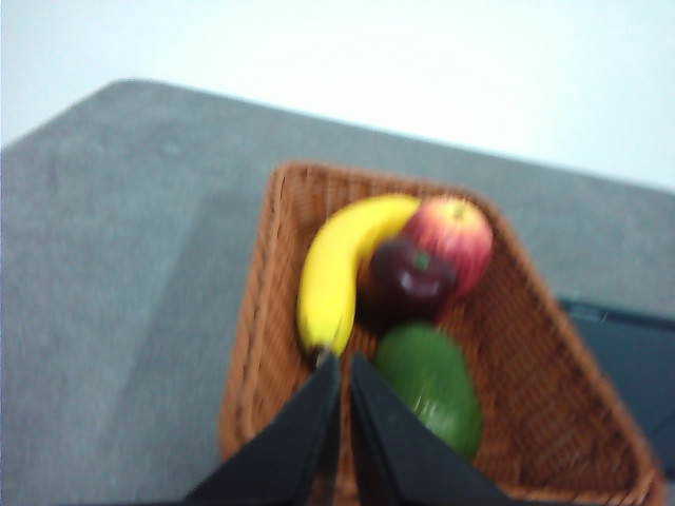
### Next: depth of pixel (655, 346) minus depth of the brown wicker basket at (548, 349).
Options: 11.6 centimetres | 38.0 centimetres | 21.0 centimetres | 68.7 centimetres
11.6 centimetres

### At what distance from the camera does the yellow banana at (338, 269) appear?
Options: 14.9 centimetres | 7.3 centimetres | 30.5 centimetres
30.5 centimetres

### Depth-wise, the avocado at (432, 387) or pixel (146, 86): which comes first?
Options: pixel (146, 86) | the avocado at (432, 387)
the avocado at (432, 387)

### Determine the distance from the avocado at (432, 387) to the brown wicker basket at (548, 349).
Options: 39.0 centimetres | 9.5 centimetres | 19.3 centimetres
9.5 centimetres

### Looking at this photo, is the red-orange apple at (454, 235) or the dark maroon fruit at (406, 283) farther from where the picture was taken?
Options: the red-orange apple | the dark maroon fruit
the red-orange apple

